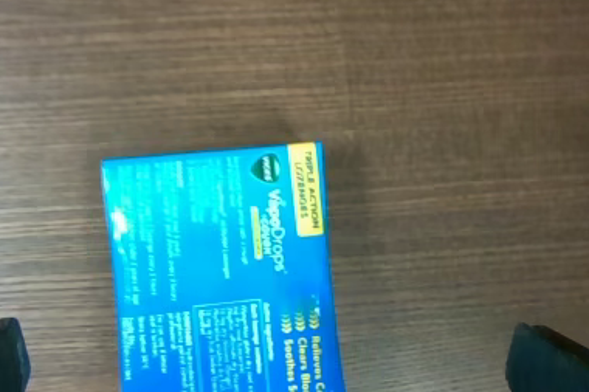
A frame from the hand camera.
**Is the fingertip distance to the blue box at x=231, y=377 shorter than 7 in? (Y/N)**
Y.

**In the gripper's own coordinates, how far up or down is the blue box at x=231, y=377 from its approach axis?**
Down 2.9 in.

